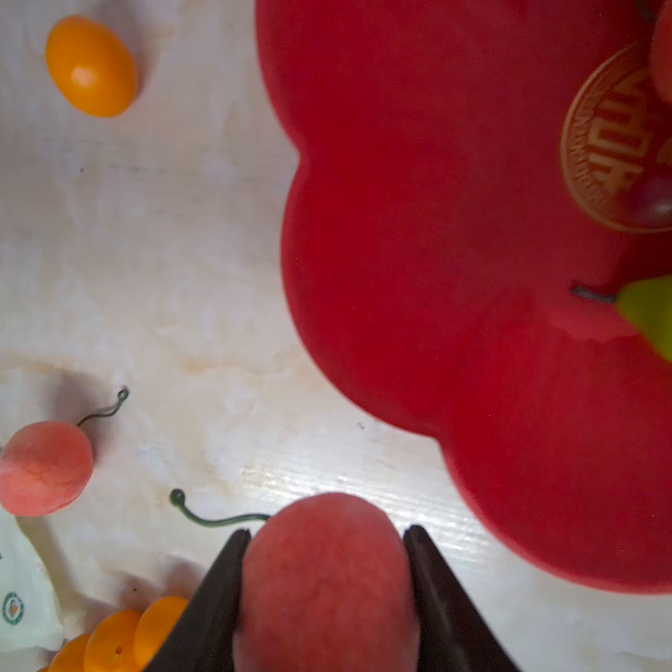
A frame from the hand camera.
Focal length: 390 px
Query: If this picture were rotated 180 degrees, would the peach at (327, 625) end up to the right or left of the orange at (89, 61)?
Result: left
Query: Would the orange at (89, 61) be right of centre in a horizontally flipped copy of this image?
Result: yes
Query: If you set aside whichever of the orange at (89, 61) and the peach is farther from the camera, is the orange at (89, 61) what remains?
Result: no
